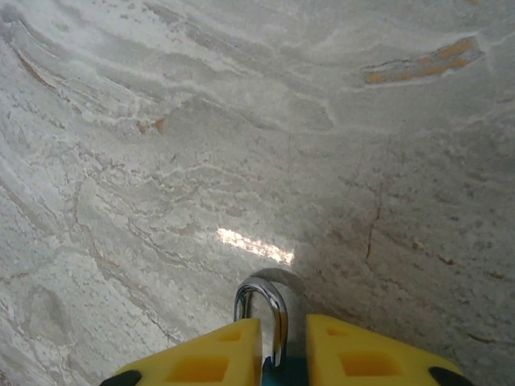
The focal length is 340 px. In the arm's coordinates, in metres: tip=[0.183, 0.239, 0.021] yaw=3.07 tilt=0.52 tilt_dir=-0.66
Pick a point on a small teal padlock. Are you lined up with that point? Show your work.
Small teal padlock: at (285, 384)
Going straight down, the gripper lands at: (292, 322)
Offset right in the image ~ 0.001 m
Offset up in the image ~ -0.015 m
Image right, in the arm's axes = (cos(yaw), sin(yaw)) = (cos(3.07), sin(3.07)) = (-0.997, 0.072)
Image up, in the arm's axes = (-sin(yaw), cos(yaw)) = (-0.072, -0.997)
Move = offset right * image right + offset up * image up = 0.001 * (-0.997, 0.072) + (-0.015) * (-0.072, -0.997) = (0.000, 0.015) m
New position = tip + move = (0.183, 0.239) + (0.000, 0.015) = (0.183, 0.254) m
Distance to move = sqrt(0.000**2 + 0.015**2) = 0.015 m
Lined up (within 0.02 m)? 0.015 < 0.02, so yes
